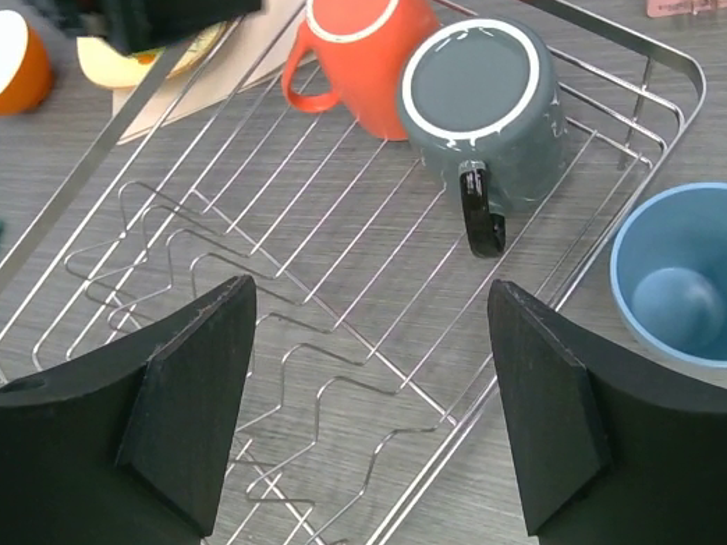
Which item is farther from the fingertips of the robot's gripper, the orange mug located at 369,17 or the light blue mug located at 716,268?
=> light blue mug
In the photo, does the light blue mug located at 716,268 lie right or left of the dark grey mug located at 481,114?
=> right
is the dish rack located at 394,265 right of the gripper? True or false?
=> True.
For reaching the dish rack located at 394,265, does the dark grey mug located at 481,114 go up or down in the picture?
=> down
